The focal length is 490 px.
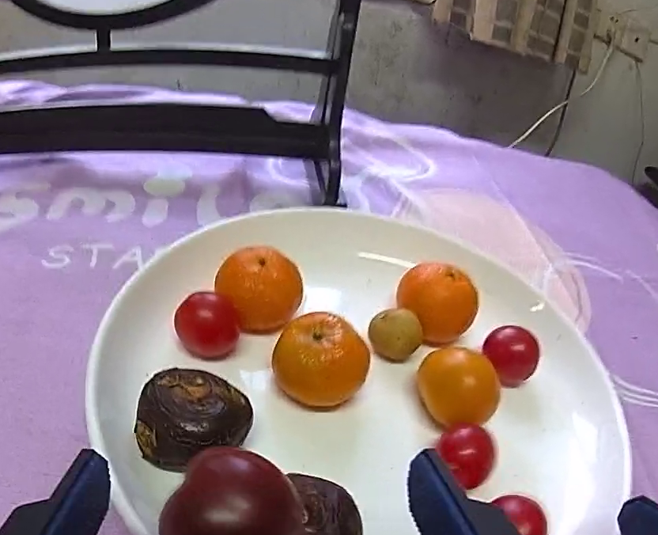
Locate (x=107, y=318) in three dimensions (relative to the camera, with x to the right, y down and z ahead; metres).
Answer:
(-0.095, 0.021, 0.194)

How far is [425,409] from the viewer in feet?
0.744

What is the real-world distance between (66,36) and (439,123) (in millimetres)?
807

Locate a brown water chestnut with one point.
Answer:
(328, 529)

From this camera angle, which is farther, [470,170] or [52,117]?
[470,170]

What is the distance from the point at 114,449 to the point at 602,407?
231 mm

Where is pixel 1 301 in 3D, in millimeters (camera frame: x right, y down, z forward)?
(-180, 14, 225)

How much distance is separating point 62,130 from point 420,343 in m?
0.303

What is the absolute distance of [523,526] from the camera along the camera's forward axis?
0.153m

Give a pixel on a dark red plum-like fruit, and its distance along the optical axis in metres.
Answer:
[230, 514], 0.113 metres

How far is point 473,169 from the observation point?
44.8cm

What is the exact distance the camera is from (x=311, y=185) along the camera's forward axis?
37.2cm

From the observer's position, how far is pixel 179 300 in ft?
0.770

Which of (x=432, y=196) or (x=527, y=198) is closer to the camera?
(x=432, y=196)

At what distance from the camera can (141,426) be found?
0.163m

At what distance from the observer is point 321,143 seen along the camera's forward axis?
0.353m

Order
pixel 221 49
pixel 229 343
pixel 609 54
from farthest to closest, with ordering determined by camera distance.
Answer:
1. pixel 609 54
2. pixel 221 49
3. pixel 229 343

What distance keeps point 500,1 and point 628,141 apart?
63.8 cm

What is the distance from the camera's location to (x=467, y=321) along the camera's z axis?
252 mm
